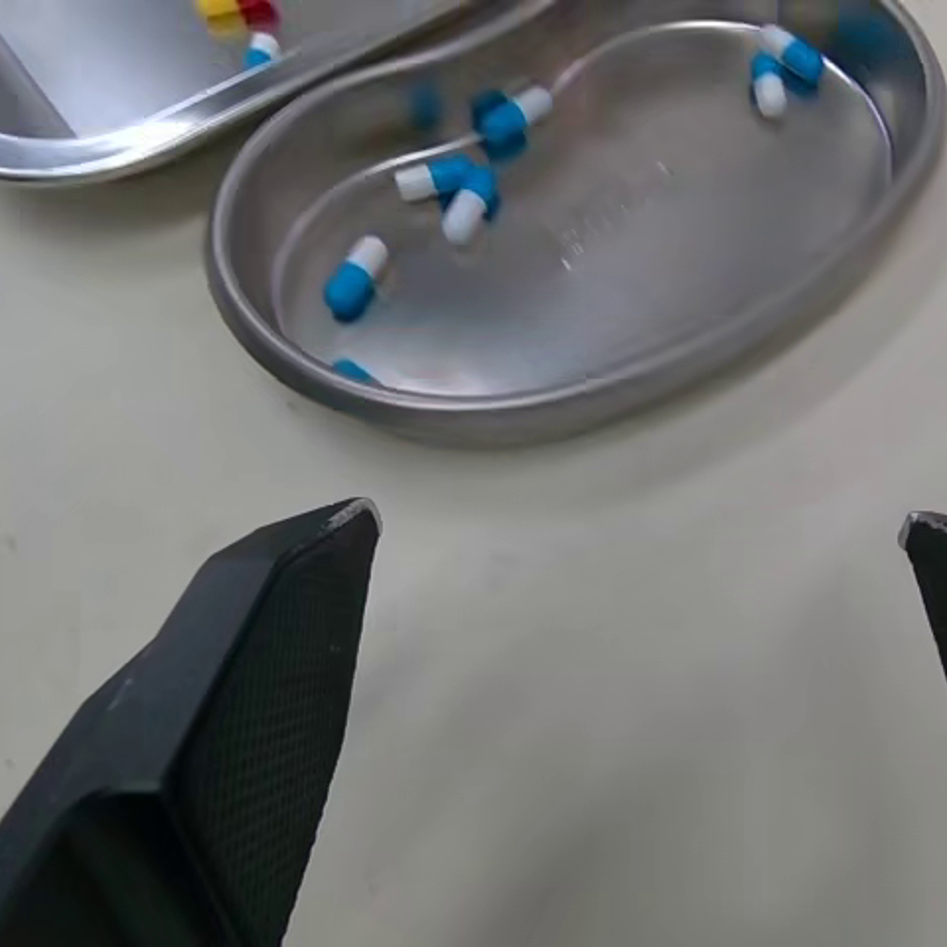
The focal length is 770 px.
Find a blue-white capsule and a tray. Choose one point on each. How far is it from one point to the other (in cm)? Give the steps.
Blue-white capsule: at (352, 287), depth ≈ 17.6 cm
Tray: at (671, 227), depth ≈ 18.9 cm
Gap in the image plane ≈ 7.7 cm
Depth gap = 18.9 - 17.6 = 1.3 cm
Total distance = √(gap in the image plane² + depth gap²) = √(7.7² + 1.3²) = 7.8 cm
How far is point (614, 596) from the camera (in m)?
0.14
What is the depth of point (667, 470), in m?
0.16
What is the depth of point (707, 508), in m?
0.15
